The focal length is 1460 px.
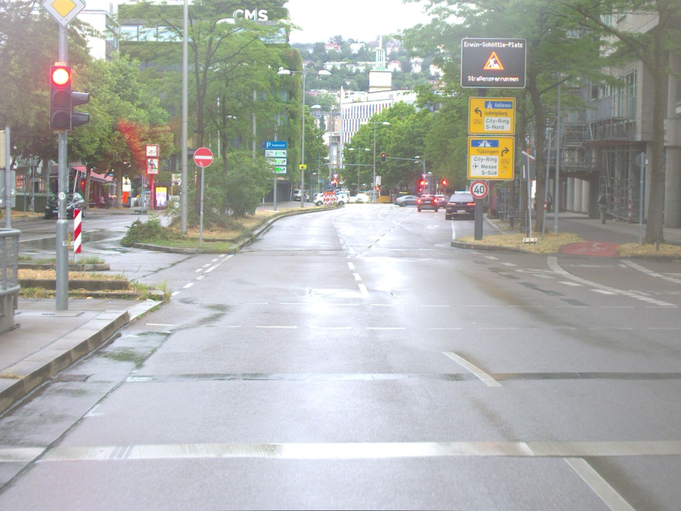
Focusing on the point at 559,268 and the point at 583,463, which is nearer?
the point at 583,463

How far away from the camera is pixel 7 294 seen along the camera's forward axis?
14813 millimetres

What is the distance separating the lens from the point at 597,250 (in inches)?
1674

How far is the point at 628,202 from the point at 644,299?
57072mm

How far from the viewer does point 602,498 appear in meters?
7.67

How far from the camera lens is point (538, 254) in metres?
40.4

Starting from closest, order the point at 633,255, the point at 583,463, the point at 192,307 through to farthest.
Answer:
the point at 583,463
the point at 192,307
the point at 633,255

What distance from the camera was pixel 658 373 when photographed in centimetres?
1343

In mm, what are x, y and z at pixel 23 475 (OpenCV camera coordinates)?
(-1818, 1254, 8353)

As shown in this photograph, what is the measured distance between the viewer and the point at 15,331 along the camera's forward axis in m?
15.4

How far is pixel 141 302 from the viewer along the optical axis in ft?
70.0

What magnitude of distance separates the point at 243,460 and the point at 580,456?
6.78ft

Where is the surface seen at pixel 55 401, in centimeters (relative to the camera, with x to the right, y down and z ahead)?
(-226, 115, 1153)

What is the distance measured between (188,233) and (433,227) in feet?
26.4

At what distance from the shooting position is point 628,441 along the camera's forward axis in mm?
9453

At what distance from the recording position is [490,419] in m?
10.6

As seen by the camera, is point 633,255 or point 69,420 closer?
point 69,420

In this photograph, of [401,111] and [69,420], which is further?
[401,111]

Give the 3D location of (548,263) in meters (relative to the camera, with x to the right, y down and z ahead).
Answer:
(5.22, 0.20, 36.54)

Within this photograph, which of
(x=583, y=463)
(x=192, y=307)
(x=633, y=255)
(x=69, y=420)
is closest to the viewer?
(x=583, y=463)

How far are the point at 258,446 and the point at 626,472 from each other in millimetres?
2344

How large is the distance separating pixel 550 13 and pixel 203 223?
14800 mm

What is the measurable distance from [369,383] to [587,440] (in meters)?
3.35
